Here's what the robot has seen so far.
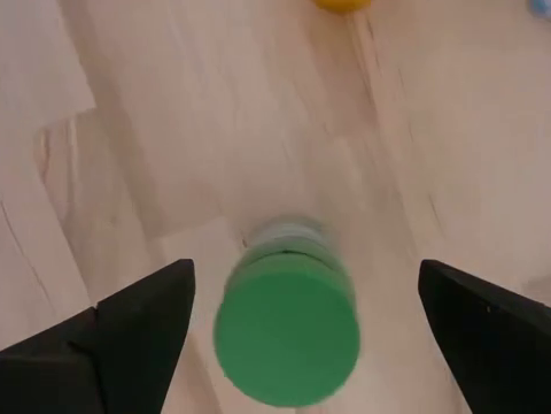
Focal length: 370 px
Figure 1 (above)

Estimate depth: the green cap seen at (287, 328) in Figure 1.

10.4 centimeters.

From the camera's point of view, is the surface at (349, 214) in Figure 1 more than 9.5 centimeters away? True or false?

True.

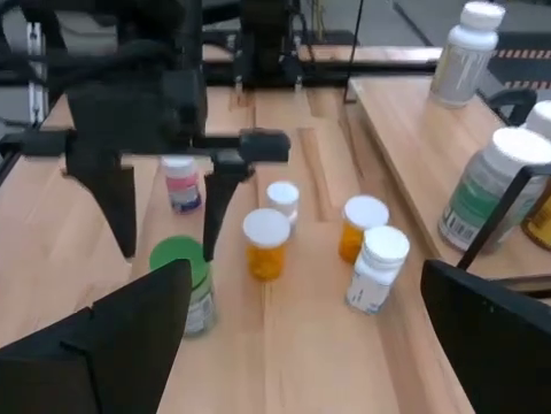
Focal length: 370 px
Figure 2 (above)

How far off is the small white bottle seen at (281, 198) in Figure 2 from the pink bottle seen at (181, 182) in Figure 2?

11.9 centimeters.

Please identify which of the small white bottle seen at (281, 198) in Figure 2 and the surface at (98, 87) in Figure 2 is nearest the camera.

The surface at (98, 87) in Figure 2.

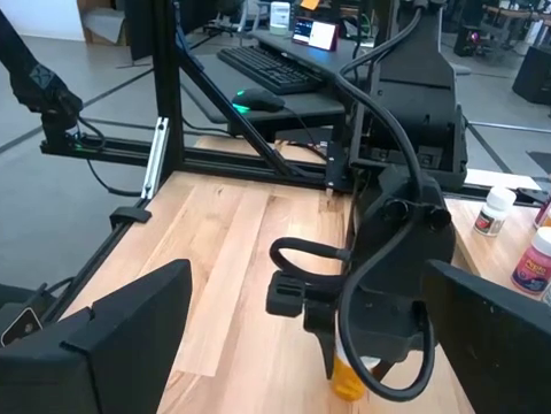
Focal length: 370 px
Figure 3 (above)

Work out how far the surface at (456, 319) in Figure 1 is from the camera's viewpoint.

8.8 centimeters.

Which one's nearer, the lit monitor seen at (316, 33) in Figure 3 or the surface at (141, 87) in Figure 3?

The lit monitor seen at (316, 33) in Figure 3.

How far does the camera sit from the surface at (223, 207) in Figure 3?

64.6 centimeters.

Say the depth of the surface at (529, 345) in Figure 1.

6.7 centimeters.

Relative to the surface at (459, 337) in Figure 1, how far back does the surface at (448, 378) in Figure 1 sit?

11.6 centimeters.

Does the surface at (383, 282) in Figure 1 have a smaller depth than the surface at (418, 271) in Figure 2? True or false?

True.

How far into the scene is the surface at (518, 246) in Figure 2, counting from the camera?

38.3 centimeters.

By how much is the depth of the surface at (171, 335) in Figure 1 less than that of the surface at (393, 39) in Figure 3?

20.5 centimeters.

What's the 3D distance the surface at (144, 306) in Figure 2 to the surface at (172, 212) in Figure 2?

39.7 centimeters.

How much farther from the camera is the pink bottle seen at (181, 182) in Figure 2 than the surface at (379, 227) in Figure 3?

19.9 centimeters.

